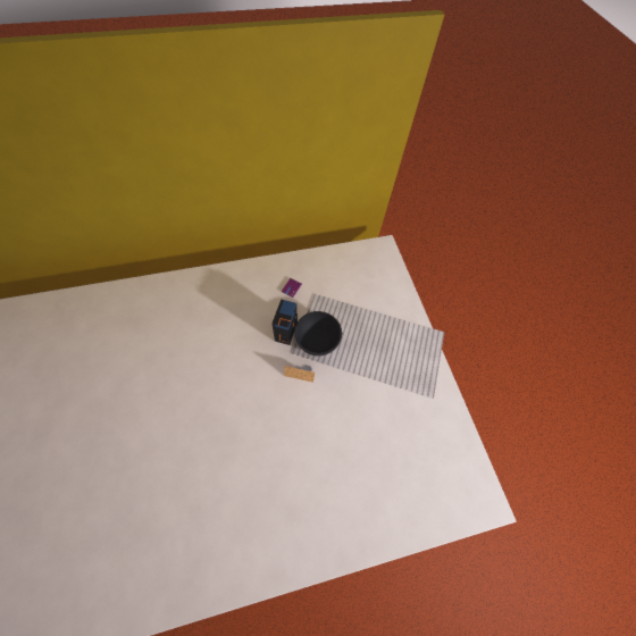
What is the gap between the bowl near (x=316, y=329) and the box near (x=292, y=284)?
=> Approx. 10 centimetres
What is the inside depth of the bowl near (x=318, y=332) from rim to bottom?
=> Approx. 5 centimetres
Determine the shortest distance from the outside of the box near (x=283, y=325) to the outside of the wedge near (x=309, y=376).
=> Approx. 8 centimetres
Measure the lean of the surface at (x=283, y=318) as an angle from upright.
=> Approx. 89°
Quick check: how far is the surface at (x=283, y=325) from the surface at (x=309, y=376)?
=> Approx. 16 centimetres
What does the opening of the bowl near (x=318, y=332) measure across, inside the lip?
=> Approx. 12 centimetres
